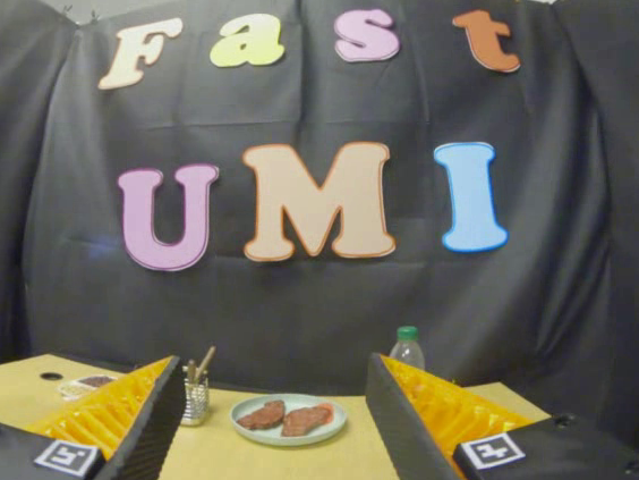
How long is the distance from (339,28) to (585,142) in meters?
0.853

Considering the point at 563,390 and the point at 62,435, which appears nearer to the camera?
the point at 62,435

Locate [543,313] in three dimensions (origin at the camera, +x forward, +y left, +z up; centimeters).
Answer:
(82.8, -58.7, -22.6)

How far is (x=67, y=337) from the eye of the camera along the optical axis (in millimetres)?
884

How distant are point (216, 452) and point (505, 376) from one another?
2.371ft

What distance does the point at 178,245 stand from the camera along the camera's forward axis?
0.933m

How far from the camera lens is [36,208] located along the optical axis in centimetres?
91.7

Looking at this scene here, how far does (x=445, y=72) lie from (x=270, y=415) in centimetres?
109.2

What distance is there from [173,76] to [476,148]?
93.9 centimetres

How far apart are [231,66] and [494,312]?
42.55 inches

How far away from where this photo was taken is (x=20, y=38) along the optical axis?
2.493 feet

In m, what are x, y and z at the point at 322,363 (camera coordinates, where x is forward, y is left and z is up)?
(0.877, -0.012, -0.352)

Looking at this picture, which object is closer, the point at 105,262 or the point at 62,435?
the point at 62,435

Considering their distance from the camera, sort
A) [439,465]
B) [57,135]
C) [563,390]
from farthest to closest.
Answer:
[57,135]
[563,390]
[439,465]

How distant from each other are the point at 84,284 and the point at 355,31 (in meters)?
1.210

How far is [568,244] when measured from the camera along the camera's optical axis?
0.832 metres

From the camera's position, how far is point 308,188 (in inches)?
36.61

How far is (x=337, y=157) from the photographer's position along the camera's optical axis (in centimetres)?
93.7

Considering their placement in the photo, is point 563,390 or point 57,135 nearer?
point 563,390

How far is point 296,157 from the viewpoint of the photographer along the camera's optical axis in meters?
0.943

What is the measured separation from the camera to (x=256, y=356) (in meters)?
0.887

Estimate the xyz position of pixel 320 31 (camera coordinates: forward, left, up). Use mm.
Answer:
(998, -18, 748)

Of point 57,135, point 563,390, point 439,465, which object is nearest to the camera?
point 439,465
